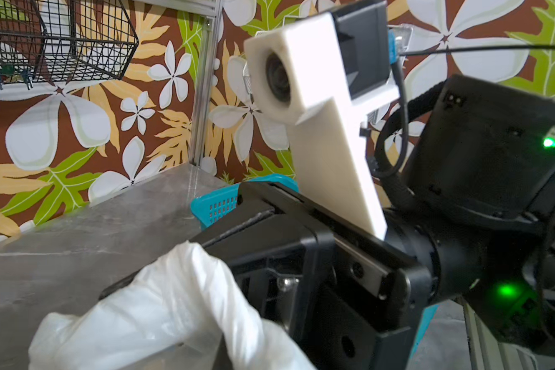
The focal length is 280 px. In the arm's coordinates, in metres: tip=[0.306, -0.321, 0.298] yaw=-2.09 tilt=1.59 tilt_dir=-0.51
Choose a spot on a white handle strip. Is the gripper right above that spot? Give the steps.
White handle strip: pixel (170, 322)
Spot straight below the gripper: below the image
Error right in the image: about -0.023 m
Error up in the image: about 0.000 m
Image right, in the arm's axes = (cos(yaw), sin(yaw)) = (cos(-2.09), sin(-2.09)) = (-0.496, -0.868)
Image up, in the arm's axes = (-sin(yaw), cos(yaw)) = (0.868, -0.496)
Move = error right * image right + error up * image up = -0.023 * (-0.496, -0.868) + 0.000 * (0.868, -0.496) = (0.011, 0.020) m
Target = tip + move = (0.306, -0.321) + (0.011, 0.020) = (0.317, -0.301) m
Distance to move = sqrt(0.011^2 + 0.020^2) = 0.023 m
Lined up (within 0.02 m)? 0.023 >= 0.02, so no
